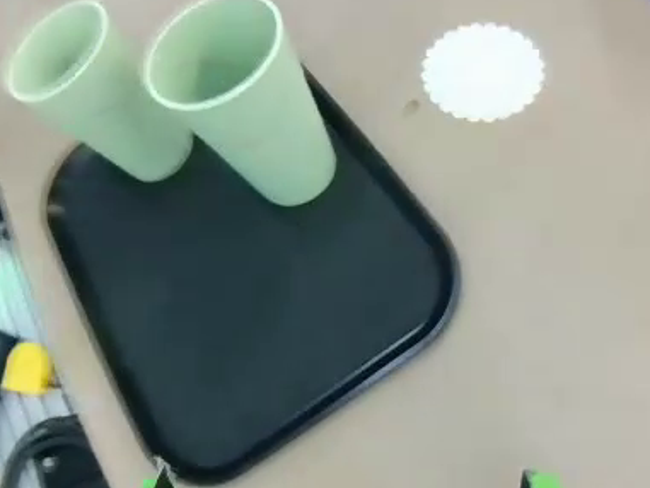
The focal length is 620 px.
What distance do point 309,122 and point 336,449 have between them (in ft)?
0.718

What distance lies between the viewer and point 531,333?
393 millimetres

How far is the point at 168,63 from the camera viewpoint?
37.0cm

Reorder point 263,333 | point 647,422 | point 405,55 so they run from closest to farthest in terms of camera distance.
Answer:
point 647,422 < point 263,333 < point 405,55

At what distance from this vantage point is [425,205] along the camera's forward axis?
0.446 m

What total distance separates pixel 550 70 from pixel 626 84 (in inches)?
2.46

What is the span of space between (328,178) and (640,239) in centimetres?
23.2

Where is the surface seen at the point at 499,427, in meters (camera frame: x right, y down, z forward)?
(0.113, 0.117, 0.376)

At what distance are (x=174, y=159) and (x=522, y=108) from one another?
283 millimetres

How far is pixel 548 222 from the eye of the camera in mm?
417

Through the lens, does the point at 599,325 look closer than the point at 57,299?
Yes

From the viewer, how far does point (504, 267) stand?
414 mm

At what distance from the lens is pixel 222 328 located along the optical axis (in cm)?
45.0

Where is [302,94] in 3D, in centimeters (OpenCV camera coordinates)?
(-1.4, -9.4, 38.1)

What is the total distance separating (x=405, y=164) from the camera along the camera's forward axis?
463mm

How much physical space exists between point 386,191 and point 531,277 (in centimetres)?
12.2

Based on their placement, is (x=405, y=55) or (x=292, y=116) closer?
(x=292, y=116)

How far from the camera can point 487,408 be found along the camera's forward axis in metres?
0.383

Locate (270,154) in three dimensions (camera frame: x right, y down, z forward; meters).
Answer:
(-0.035, -0.058, 0.393)

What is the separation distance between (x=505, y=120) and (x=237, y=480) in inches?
13.04

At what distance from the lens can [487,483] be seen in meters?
0.365

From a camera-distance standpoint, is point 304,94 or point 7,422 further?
point 7,422

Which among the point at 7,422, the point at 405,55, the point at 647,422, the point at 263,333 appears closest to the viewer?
the point at 647,422
